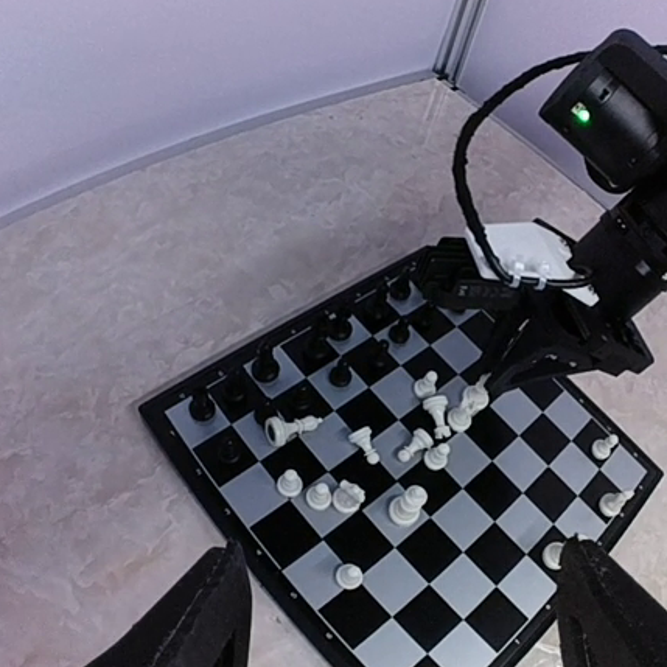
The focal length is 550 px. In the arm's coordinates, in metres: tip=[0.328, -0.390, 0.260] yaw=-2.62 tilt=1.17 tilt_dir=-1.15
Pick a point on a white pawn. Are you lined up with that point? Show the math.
White pawn: at (405, 509)
Where the gripper would land if lowered straight down: (305, 650)
Offset right in the image ≈ 0.053 m
Offset up in the image ≈ 0.087 m
Image right, in the arm's axes = (cos(yaw), sin(yaw)) = (cos(-2.62), sin(-2.62)) = (-0.867, -0.498)
Image up, in the arm's axes = (-sin(yaw), cos(yaw)) = (0.498, -0.867)
Move = offset right * image right + offset up * image up = 0.053 * (-0.867, -0.498) + 0.087 * (0.498, -0.867) = (-0.003, -0.102) m
Goal = tip + move = (0.328, -0.390) + (-0.003, -0.102) = (0.325, -0.492) m
Distance to move = sqrt((-0.003)^2 + (-0.102)^2) = 0.102 m
Lined up (within 0.02 m)? 0.102 >= 0.02, so no
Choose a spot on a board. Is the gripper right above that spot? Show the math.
Board: at (457, 594)
Where the gripper would land if lowered straight down: (305, 650)
Offset right in the image ≈ 0.091 m
Offset up in the image ≈ 0.036 m
Image right, in the arm's axes = (cos(yaw), sin(yaw)) = (cos(-2.62), sin(-2.62)) = (-0.867, -0.498)
Image up, in the arm's axes = (-sin(yaw), cos(yaw)) = (0.498, -0.867)
Move = offset right * image right + offset up * image up = 0.091 * (-0.867, -0.498) + 0.036 * (0.498, -0.867) = (-0.061, -0.077) m
Goal = tip + move = (0.328, -0.390) + (-0.061, -0.077) = (0.267, -0.467) m
Distance to move = sqrt((-0.061)^2 + (-0.077)^2) = 0.098 m
Lined up (within 0.02 m)? 0.098 >= 0.02, so no
